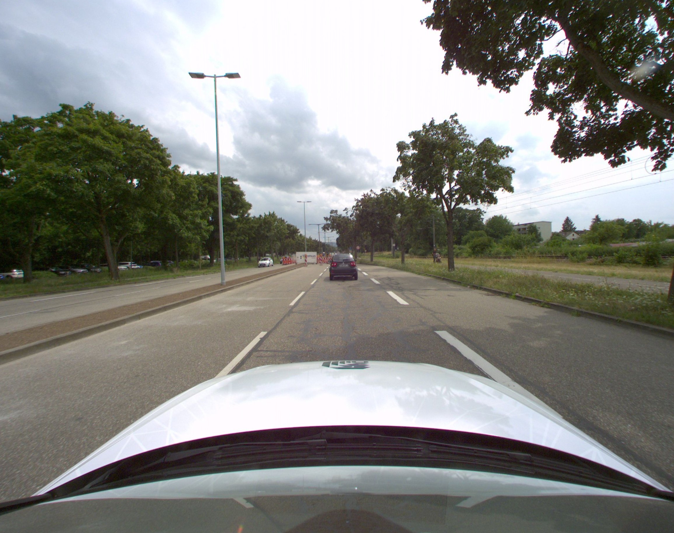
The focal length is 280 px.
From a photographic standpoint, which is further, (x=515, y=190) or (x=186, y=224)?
(x=186, y=224)

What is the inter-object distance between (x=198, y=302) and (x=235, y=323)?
3.63 meters

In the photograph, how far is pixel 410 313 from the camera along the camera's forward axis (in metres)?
7.30

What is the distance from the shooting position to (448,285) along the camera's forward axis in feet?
43.3

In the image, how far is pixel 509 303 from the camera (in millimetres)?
8249

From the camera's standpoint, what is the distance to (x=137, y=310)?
760 centimetres

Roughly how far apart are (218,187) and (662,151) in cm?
1552

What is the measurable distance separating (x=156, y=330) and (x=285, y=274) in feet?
55.5

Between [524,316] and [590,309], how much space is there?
1.62 metres

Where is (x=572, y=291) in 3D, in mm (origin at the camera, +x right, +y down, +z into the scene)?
(6974, 710, 8323)

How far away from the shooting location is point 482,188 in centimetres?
1490

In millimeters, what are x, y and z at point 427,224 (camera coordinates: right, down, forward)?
(22317, -10349, 69099)

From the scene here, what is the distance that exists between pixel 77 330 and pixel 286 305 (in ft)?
15.1

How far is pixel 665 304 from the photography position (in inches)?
230

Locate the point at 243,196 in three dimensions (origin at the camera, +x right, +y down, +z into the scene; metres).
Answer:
(-14.24, -10.62, 42.99)

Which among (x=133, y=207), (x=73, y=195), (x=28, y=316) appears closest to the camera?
(x=28, y=316)

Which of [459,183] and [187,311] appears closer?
[187,311]

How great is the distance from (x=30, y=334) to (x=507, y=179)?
19.3m

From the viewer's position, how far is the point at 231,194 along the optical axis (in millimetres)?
45421

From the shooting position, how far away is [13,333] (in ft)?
18.5

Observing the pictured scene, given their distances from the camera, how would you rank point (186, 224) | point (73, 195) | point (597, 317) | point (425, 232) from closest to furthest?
point (597, 317), point (73, 195), point (186, 224), point (425, 232)

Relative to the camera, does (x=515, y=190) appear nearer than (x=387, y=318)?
No

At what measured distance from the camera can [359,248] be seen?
156ft
